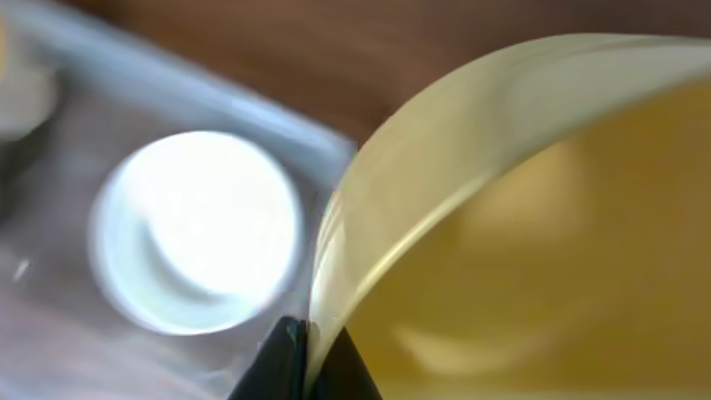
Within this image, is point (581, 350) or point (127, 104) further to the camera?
point (127, 104)

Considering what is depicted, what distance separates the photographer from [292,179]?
14.00 inches

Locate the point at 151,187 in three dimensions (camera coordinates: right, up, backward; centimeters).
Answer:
(-13.0, 0.8, -31.1)

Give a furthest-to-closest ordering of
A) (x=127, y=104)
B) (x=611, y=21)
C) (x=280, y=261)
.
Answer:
(x=611, y=21)
(x=127, y=104)
(x=280, y=261)

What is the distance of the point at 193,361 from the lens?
337mm

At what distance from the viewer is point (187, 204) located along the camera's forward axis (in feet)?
1.061

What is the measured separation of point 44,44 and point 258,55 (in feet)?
0.542

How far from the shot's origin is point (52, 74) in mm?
355

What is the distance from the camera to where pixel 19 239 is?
33.9cm

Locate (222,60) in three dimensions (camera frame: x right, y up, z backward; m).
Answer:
(-0.099, 0.104, -0.364)

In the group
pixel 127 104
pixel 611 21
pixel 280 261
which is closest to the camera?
pixel 280 261

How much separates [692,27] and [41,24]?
48.6 centimetres

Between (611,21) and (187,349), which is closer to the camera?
(187,349)

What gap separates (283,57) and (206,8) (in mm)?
72

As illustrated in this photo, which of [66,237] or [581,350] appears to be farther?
[66,237]

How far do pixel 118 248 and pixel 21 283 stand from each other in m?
0.102

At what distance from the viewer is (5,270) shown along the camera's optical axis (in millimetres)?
336

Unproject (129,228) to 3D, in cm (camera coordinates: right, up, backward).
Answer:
(-14.2, -1.8, -30.7)

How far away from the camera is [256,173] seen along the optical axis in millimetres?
302

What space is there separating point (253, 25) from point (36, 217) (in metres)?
0.210

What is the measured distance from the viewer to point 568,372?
0.499ft

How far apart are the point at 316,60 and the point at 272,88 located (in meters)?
0.039

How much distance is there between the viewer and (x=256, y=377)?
0.069 m
